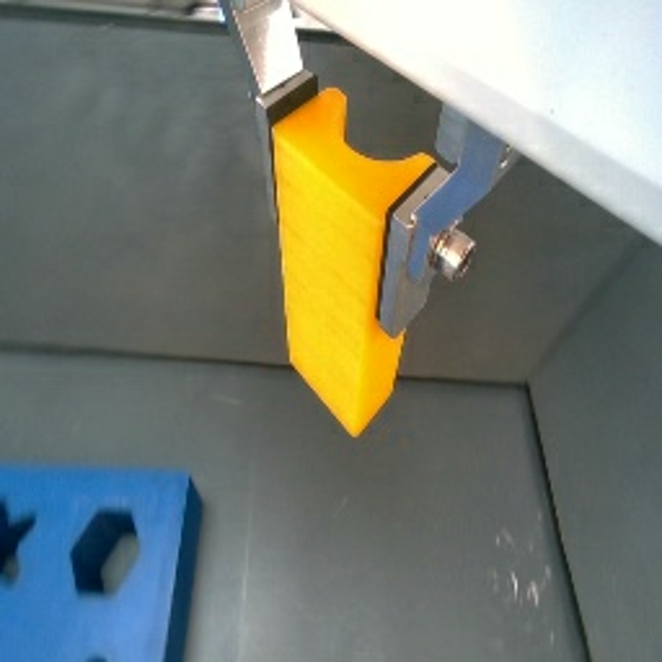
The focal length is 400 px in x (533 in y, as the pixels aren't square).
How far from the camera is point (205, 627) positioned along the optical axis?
0.937 ft

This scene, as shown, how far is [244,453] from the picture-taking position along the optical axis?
0.34 meters

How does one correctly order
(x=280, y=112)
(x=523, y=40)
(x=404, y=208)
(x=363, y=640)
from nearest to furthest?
1. (x=523, y=40)
2. (x=404, y=208)
3. (x=280, y=112)
4. (x=363, y=640)

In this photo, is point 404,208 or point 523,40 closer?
point 523,40

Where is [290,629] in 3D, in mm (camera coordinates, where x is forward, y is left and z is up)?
(288, 23, -161)

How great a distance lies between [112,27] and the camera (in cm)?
32.0

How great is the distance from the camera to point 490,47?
2.74 inches

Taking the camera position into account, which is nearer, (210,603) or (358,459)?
(210,603)

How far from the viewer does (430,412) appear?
1.209 feet

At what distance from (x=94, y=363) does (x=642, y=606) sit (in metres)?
0.46

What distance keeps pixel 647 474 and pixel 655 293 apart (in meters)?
0.11

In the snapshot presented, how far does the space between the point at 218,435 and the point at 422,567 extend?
0.607 ft

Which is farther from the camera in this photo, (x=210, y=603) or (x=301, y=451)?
(x=301, y=451)

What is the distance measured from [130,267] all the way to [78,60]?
0.423ft

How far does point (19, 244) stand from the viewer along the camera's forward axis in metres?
0.35

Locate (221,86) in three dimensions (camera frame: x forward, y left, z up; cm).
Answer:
(32.8, 8.4, 15.0)

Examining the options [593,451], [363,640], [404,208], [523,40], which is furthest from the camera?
[593,451]

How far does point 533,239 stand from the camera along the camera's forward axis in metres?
0.35

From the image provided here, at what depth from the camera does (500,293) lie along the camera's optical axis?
1.180 feet

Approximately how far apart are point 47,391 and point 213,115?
0.23 m

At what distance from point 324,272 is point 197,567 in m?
0.24

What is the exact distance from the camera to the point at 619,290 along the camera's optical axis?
13.72 inches

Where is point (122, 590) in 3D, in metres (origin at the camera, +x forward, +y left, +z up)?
(0.248, 0.124, -0.121)
